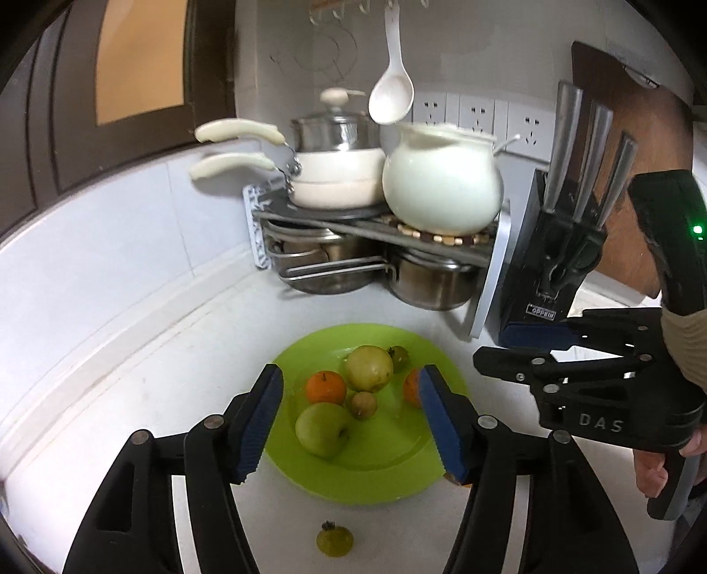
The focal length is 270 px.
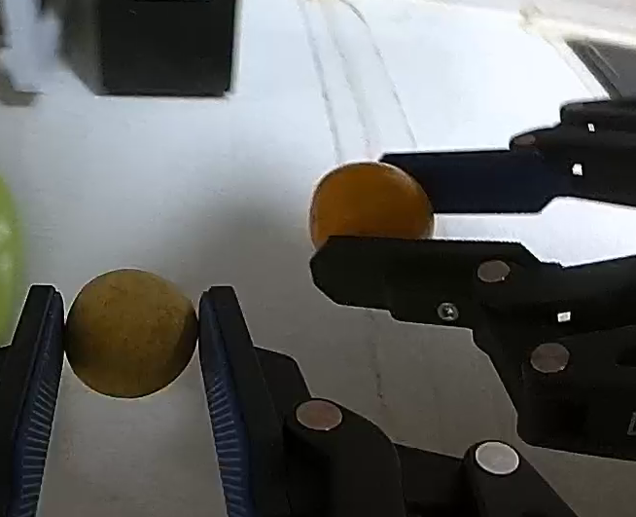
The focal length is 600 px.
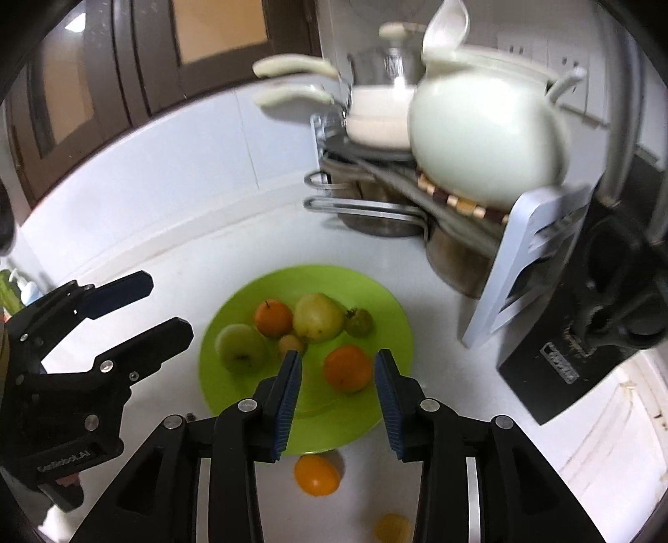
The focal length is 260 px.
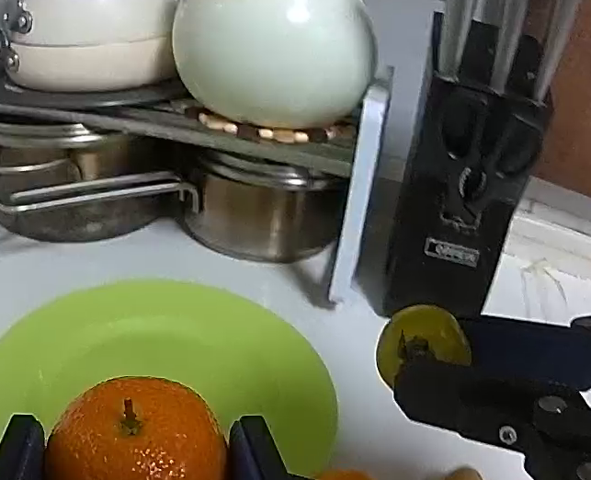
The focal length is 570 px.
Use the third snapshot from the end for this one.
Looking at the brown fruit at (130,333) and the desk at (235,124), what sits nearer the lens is the brown fruit.
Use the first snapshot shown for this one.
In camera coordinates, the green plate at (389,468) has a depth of 205 millimetres.
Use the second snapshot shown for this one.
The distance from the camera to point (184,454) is 203 millimetres.
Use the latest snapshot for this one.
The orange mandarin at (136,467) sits 97 millimetres from the camera.
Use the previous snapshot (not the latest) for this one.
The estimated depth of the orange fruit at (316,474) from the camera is 152 millimetres.
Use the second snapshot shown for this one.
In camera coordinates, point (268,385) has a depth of 97 millimetres.
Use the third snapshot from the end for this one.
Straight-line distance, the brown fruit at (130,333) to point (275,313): 139 millimetres.
